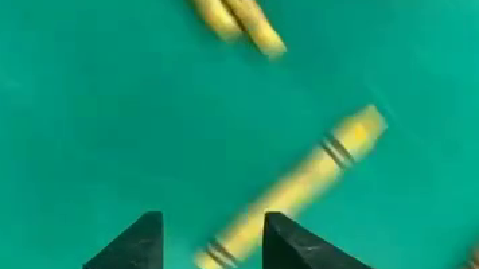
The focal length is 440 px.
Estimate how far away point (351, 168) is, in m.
0.177
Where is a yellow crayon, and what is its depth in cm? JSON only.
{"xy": [346, 145], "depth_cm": 17.6}
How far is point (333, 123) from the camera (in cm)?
17.5
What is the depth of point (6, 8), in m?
0.163
